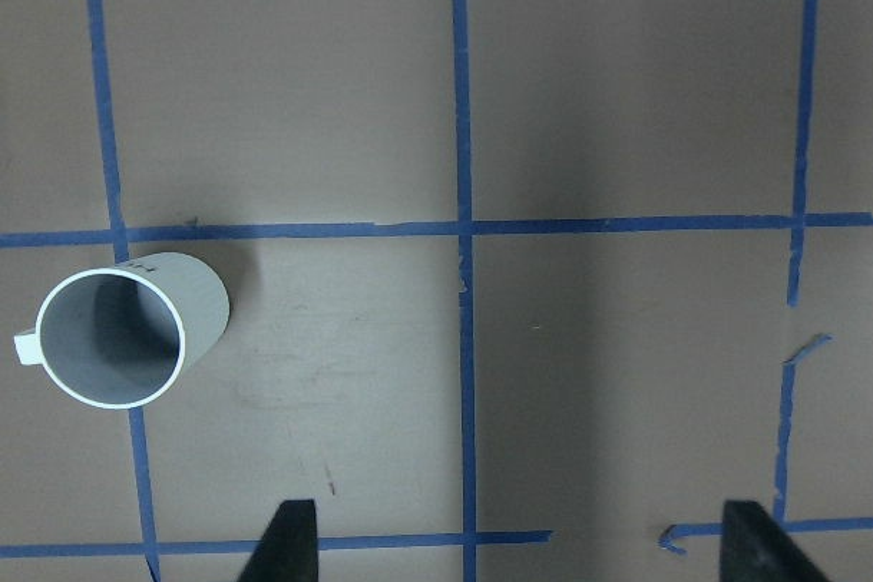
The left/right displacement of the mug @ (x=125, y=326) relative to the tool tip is 24.7 cm to the left.
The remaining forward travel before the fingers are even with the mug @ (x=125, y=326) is 30.1 cm.
